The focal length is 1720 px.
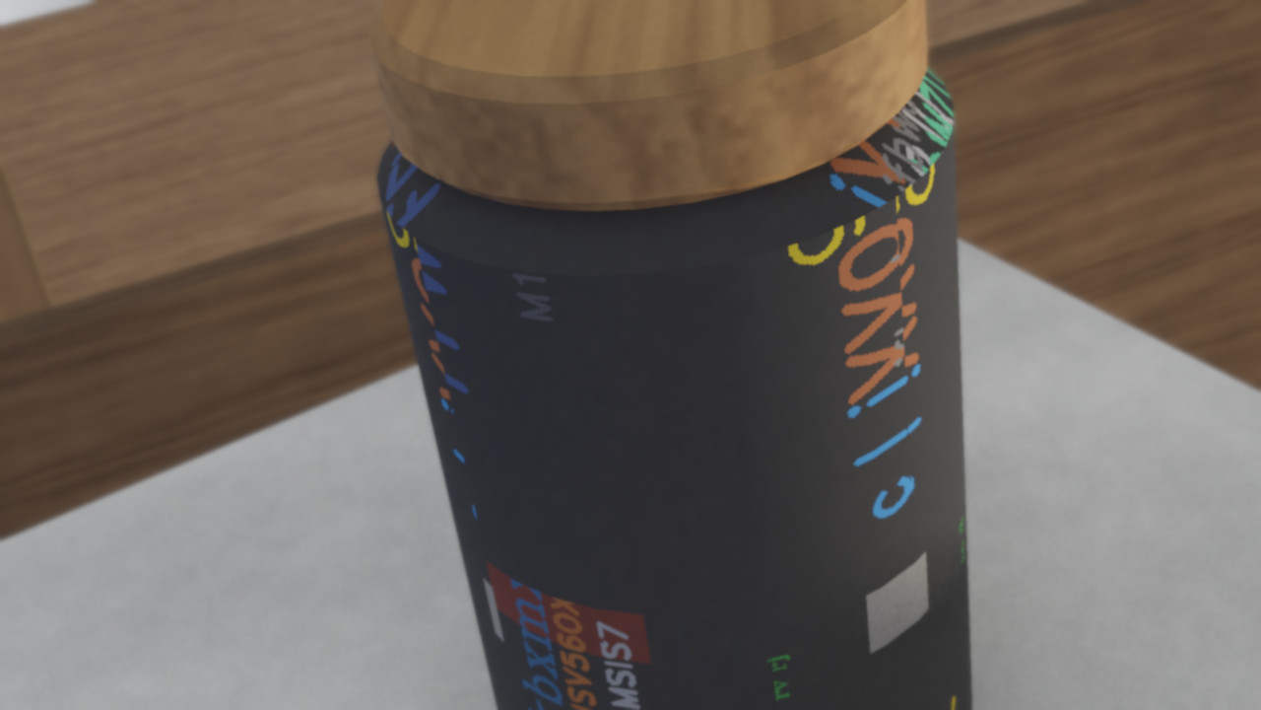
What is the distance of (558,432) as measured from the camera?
0.623 feet

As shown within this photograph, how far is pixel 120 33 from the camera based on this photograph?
4.334m

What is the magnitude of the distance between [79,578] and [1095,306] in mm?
728

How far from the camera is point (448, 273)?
187 millimetres

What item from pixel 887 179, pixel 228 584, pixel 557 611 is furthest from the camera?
pixel 228 584

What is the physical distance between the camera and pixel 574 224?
178mm

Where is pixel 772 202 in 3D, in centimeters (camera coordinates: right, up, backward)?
(1.5, 1.6, -17.8)

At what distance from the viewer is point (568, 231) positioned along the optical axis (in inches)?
7.03

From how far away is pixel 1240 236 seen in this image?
960 mm

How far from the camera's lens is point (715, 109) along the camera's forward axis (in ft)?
0.557

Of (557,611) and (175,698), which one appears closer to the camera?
(557,611)

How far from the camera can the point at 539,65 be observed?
0.174 metres

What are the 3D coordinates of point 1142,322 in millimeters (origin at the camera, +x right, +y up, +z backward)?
(286, 18, -961)

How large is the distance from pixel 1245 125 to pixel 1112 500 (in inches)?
27.45

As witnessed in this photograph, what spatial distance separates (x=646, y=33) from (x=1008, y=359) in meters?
0.171

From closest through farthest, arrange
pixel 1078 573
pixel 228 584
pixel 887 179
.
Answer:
pixel 887 179 < pixel 1078 573 < pixel 228 584

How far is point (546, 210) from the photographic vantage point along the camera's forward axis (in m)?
0.180

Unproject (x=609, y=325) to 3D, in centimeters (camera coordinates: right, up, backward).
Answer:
(-0.2, 0.3, -18.0)

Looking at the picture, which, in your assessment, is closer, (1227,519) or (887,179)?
(887,179)

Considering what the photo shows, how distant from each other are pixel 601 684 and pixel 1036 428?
128 millimetres

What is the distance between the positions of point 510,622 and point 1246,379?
34.83 inches

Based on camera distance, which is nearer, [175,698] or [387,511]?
[175,698]

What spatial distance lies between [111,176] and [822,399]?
3.591m
